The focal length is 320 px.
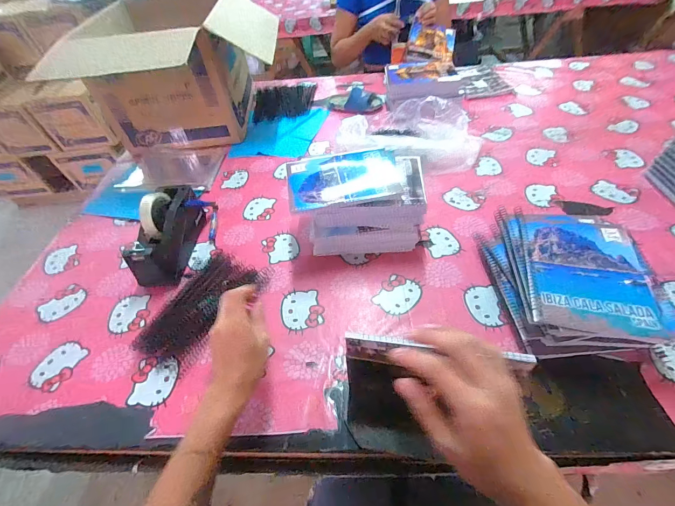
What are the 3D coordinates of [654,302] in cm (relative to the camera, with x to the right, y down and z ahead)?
(41.8, 6.5, 42.2)

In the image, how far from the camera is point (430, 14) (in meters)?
1.07

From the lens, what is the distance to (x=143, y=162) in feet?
3.23

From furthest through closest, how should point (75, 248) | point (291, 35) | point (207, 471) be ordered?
point (291, 35) → point (75, 248) → point (207, 471)

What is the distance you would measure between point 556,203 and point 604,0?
224.7 cm

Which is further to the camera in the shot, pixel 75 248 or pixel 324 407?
pixel 75 248

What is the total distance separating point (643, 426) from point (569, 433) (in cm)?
9.8

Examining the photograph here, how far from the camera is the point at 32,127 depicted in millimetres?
2028

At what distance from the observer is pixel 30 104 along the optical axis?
1.97 meters

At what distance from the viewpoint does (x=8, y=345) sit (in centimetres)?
56.7

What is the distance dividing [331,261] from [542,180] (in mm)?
530

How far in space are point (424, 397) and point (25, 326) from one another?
0.73m

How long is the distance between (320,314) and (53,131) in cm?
243.8

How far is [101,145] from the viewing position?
2.08 metres

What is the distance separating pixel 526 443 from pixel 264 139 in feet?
3.11

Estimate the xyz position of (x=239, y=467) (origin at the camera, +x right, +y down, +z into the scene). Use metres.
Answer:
(-0.131, 0.286, 0.426)

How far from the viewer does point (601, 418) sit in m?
0.43

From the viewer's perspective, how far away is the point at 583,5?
1838 mm

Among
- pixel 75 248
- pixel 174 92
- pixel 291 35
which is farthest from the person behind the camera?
pixel 291 35

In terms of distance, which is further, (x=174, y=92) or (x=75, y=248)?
(x=174, y=92)

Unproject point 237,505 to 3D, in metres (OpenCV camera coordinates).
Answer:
(-0.350, 0.886, 1.122)

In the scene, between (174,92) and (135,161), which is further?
(135,161)

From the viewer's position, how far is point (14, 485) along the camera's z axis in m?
1.22
